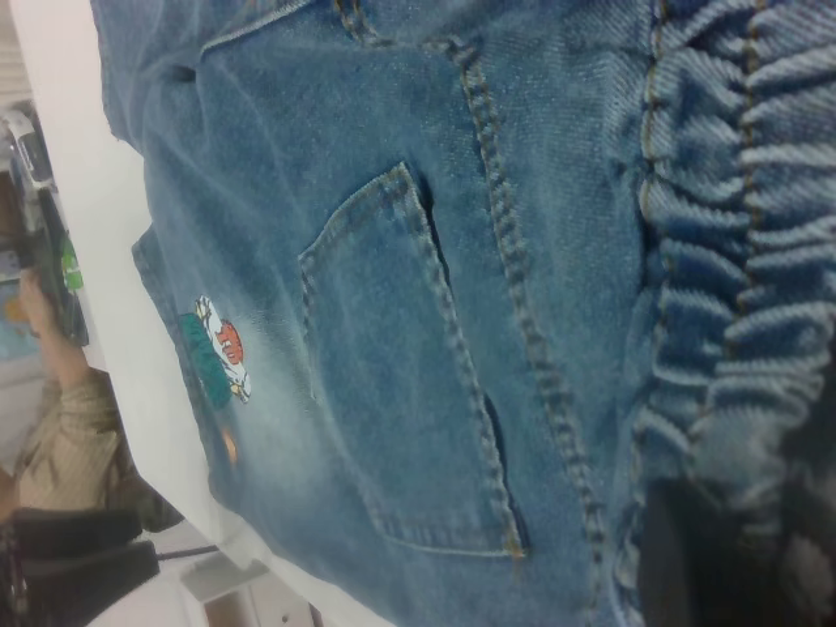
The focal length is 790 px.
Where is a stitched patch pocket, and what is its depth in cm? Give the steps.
Location: (393, 375)
Edges: (339, 208), (449, 551)
Size in pixels = sqrt((449 - 339)^2 + (551 - 208)^2) = 360 px
Actual size ≈ 12.1 cm
Distance from the camera = focal length * actual size / size in pixels = 790 * 12.1 / 360 = 26.6 cm
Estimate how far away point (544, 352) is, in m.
0.19
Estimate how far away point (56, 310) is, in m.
2.07
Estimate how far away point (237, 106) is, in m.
0.28
